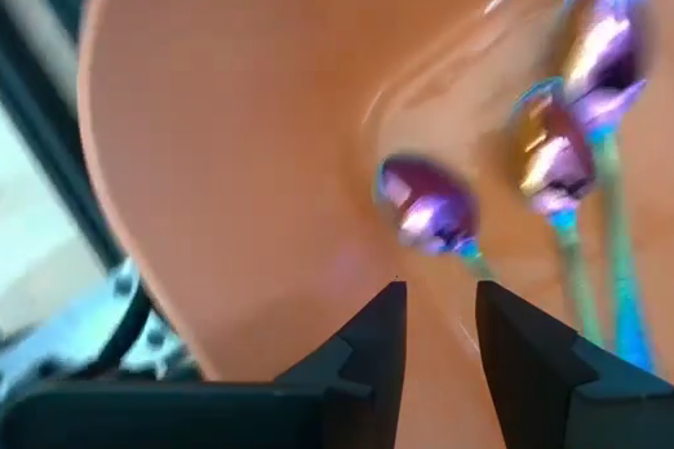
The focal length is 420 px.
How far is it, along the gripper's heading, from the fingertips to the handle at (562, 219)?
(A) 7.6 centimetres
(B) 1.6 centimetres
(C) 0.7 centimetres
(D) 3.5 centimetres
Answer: A
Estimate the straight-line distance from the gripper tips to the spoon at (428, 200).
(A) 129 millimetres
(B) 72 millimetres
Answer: B
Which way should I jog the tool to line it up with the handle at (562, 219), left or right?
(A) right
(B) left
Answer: A
